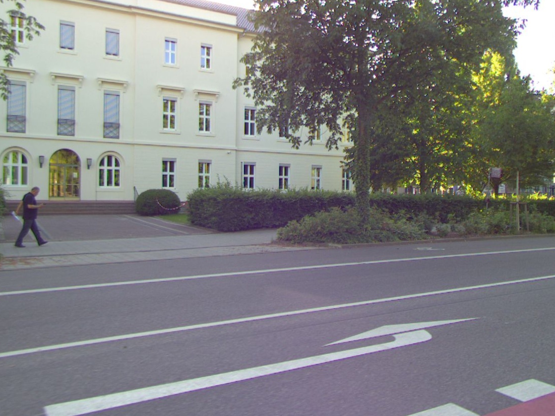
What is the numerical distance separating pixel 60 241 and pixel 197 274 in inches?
318

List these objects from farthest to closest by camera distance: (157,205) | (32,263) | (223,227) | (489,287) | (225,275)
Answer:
(157,205)
(223,227)
(32,263)
(225,275)
(489,287)

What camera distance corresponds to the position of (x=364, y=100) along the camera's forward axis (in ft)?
49.9

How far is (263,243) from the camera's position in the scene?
49.8ft

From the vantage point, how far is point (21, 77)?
29319 millimetres

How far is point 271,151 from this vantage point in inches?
1519

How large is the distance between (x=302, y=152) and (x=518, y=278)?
3171 centimetres

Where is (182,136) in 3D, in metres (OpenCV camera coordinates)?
(-6.67, -4.83, 34.46)

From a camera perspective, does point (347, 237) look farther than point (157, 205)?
No

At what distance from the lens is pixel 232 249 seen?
13.5 m

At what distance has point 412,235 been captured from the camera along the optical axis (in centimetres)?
1717

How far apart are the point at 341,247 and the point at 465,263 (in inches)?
157

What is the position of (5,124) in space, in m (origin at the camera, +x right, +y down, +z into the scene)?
(-16.16, -4.78, 28.99)

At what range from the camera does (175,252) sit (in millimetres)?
12768

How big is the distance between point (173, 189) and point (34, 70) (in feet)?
36.8

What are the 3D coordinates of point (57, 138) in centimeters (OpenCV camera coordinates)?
(-1370, -415, 3046)

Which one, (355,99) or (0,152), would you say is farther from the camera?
(0,152)

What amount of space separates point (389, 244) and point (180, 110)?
23093 millimetres

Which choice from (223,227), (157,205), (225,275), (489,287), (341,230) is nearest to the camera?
(489,287)

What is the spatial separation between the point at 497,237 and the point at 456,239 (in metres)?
1.96

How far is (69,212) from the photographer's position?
27310 millimetres

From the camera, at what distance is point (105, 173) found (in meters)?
32.4

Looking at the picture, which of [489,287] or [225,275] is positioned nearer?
[489,287]
